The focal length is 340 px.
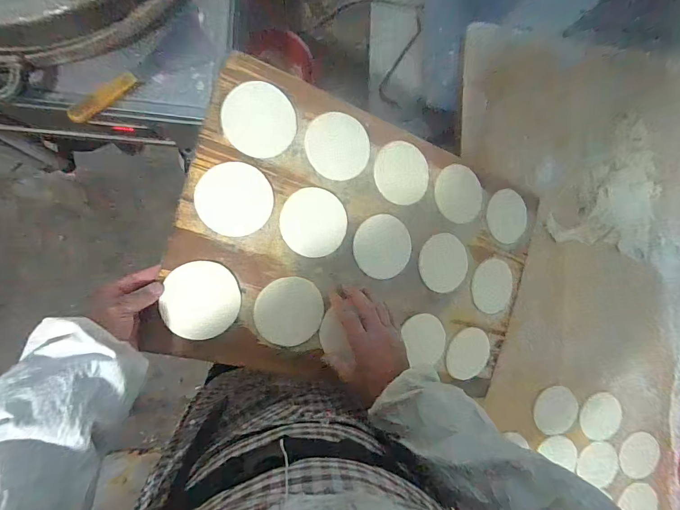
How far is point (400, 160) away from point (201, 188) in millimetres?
284

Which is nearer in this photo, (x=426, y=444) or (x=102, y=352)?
(x=102, y=352)

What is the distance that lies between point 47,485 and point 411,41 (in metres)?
1.149

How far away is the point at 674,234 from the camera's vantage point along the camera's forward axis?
27.18 inches

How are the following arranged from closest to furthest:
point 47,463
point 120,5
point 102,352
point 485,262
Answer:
point 47,463
point 102,352
point 120,5
point 485,262

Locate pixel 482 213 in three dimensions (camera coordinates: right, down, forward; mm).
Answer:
(240, -69, 580)

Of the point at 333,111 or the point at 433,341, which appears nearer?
the point at 333,111

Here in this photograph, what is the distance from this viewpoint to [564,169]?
2.101 ft

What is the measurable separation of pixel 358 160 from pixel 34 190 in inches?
41.32

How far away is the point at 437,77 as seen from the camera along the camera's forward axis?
86.4cm

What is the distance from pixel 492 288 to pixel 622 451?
0.436 metres

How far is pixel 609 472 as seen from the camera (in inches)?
25.81

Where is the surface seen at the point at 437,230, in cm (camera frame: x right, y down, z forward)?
(15.7, -3.9, 55.1)

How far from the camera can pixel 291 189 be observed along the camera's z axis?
472mm

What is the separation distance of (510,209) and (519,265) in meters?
0.109

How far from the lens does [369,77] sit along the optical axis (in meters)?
1.027

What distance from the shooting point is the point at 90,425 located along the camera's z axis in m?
0.297

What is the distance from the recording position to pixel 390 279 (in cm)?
52.6

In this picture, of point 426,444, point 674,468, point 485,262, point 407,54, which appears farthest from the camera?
point 407,54

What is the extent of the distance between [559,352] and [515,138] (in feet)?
1.374

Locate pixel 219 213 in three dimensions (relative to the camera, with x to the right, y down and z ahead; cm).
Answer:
(-15.1, -5.2, 43.3)

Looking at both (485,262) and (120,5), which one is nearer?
(120,5)

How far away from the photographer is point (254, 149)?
44.9 cm
